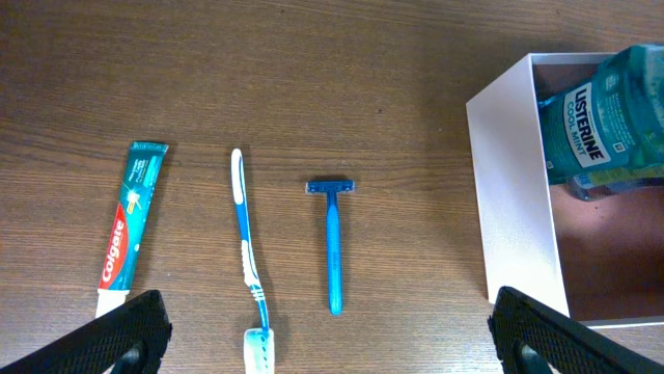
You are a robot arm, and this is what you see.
Input: I need to know: is the spot at [430, 61] over 0.1 m from the camera?
A) Yes B) No
Output: A
Input: How far does the spot at [504, 339] lie from the point of view of this shot?
A) 0.02 m B) 0.09 m C) 0.04 m
Output: B
Input: Does the spot at [109, 132] appear closer to the camera than the spot at [526, 350] in this picture?
A) No B) Yes
Output: A
Input: From the camera, how far is the spot at [472, 269]?
A) 0.31 m B) 0.19 m
Output: A
Input: Looking at this photo, what's the depth of the spot at [560, 195]?
A) 0.32 m B) 0.51 m
Output: A
Input: The spot at [263, 257] is how far from the camera?
A) 0.29 m B) 0.14 m
Output: A
